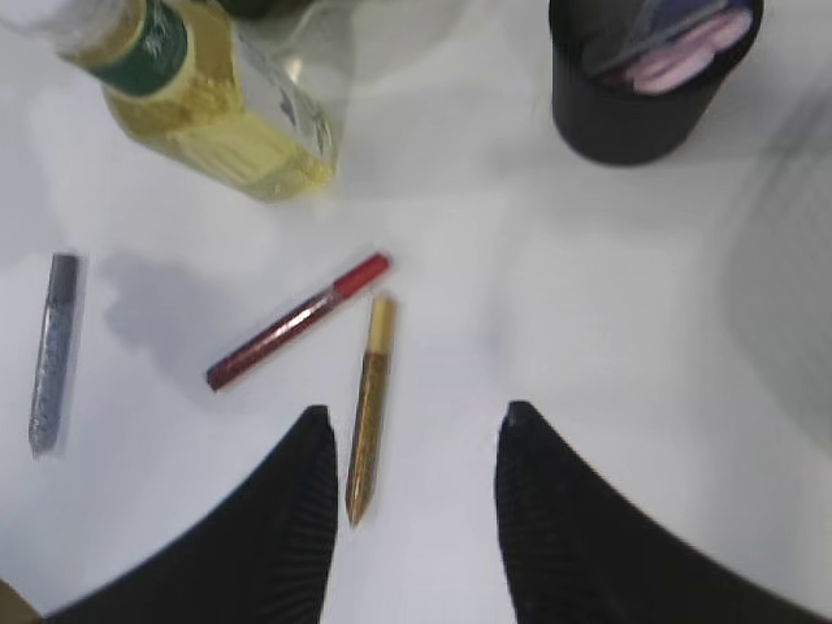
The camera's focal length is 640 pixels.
Taking image rows numbered from the top, is the row of the bottle at (207, 111) minus the row of the silver pen at (53, 350) positive or negative? -> Negative.
If the gold pen at (369, 402) and the bottle at (207, 111) swapped places, which way would the bottle at (207, 111) have to move across the image, left or right? -> Right.
Dragging the pen holder at (646, 78) to the right in the image: away from the centre or toward the centre? -> Away from the centre.
In a mirror-image copy of the picture, is the silver pen at (53, 350) farther left than the gold pen at (369, 402)? -> No.
If the bottle at (207, 111) and the silver pen at (53, 350) were slid sideways until both sat on one line of sight from the camera, which would be hidden behind the other, the bottle at (207, 111) or the silver pen at (53, 350)? -> The silver pen.
If someone denied that the silver pen at (53, 350) is farther from the camera than the bottle at (207, 111), would they be wrong or right? -> Wrong.
